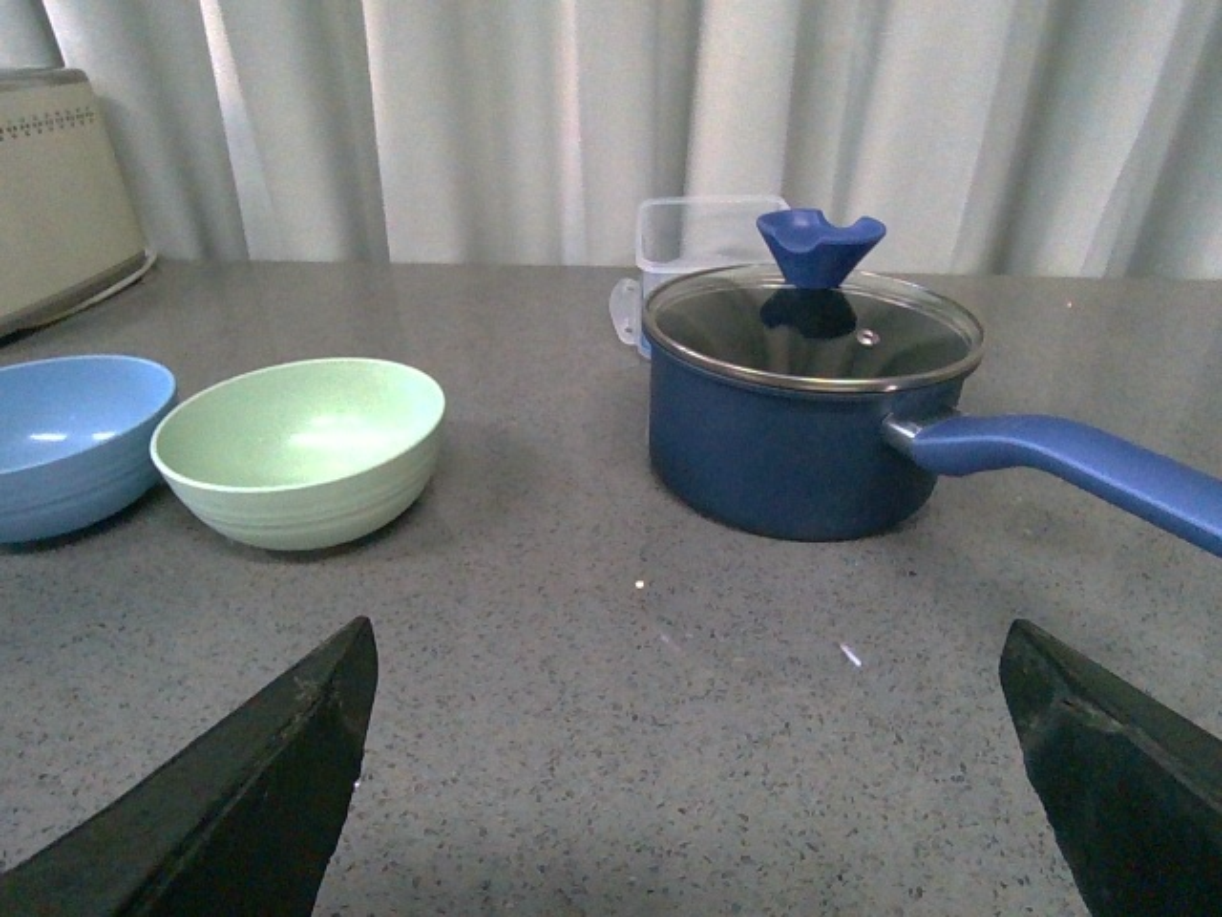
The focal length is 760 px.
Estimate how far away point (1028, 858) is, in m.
0.237
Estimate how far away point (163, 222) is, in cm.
78.8
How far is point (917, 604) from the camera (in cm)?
33.9
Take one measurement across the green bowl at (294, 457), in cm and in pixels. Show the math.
Physical size ≈ 12.8 cm
Opposite edges: (151, 454), (438, 454)
Apparent size = 438 - 151 = 287 px
